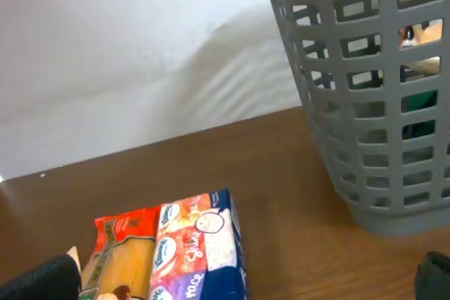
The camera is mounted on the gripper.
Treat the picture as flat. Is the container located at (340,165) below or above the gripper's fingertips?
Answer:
above
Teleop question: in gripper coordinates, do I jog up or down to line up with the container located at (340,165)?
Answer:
down
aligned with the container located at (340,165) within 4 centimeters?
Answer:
no
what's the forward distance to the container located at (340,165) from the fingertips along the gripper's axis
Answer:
180 millimeters
